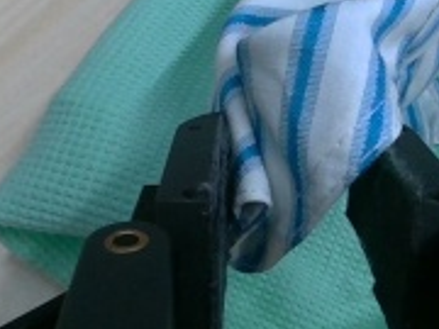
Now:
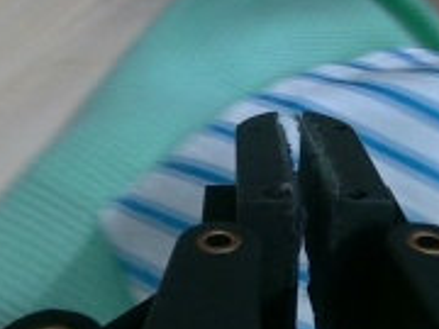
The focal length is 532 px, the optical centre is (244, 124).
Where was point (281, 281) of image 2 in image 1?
on the gripper
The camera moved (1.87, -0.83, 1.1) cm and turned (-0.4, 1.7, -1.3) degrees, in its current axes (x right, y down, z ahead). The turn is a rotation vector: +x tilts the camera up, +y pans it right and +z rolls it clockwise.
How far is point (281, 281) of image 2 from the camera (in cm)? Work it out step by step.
Same point in image 1: it moves with the camera, so can't triangulate
Depth by eye ≈ 7.6 cm
